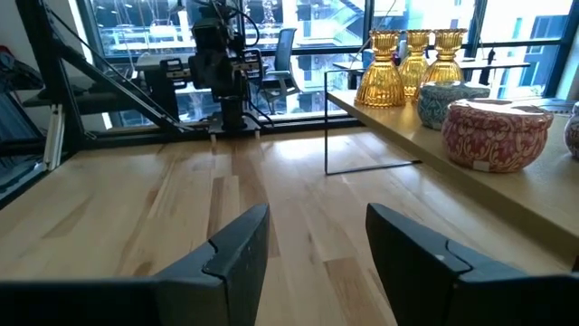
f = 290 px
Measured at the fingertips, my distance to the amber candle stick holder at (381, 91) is 0.310 meters.
